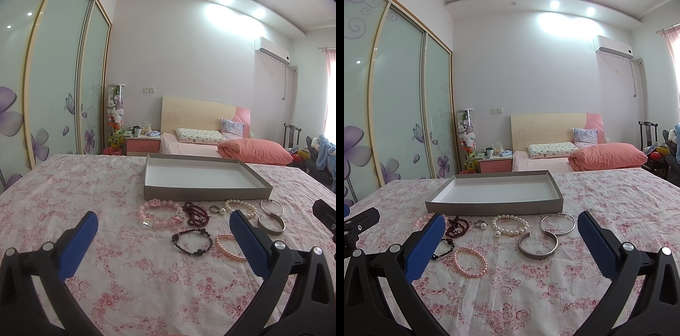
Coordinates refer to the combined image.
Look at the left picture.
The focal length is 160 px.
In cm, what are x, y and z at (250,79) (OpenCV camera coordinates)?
(143.3, -151.6, 216.3)

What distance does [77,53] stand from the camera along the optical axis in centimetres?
105.1

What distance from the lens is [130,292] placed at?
0.14 meters

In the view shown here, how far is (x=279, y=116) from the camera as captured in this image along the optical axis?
8.080 ft

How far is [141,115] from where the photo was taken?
7.429 feet

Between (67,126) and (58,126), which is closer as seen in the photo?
(58,126)

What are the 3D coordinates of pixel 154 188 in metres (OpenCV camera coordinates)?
(-0.026, 0.040, 0.315)

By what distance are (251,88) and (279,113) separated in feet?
2.80

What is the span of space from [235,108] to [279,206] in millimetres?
2361

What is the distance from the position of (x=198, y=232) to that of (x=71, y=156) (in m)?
0.52

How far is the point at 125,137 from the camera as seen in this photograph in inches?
79.61

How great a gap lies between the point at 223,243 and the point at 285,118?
342.5 centimetres

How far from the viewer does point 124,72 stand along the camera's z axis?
1.98 meters

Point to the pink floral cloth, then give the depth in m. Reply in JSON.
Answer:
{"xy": [61, 196], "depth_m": 0.295}

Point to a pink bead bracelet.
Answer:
(160, 216)

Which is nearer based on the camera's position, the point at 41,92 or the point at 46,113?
the point at 41,92

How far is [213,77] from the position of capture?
2125mm

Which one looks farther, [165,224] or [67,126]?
[67,126]

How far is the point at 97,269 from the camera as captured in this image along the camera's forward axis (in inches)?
6.44

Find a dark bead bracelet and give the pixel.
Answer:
[192,241]
